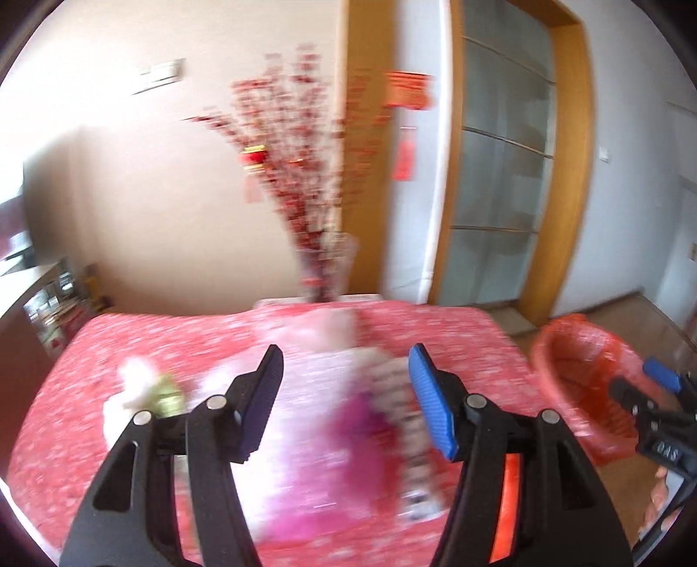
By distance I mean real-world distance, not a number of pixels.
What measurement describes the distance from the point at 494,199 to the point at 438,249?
649 mm

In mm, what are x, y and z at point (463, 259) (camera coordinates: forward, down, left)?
(1392, -141, -654)

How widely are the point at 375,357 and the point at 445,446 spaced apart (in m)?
0.21

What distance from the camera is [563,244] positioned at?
1.17 metres

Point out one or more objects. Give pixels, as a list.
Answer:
- table [78,357]

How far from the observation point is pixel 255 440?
0.223ft

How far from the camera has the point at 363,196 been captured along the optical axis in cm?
79.6

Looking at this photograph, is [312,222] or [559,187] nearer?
[312,222]

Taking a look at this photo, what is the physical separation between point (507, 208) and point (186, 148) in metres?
1.55

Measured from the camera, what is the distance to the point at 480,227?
51.75 inches

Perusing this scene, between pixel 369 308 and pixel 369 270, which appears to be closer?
pixel 369 308

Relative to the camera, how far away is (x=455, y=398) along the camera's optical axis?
3.02 inches

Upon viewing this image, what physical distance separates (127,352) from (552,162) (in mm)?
1962

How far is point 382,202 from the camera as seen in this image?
2.672 feet

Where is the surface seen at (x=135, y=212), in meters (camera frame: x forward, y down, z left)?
(0.668, -0.243, 0.709)

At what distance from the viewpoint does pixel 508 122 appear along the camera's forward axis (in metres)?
1.03

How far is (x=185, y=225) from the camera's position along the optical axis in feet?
2.42

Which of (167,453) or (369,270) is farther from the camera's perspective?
(369,270)
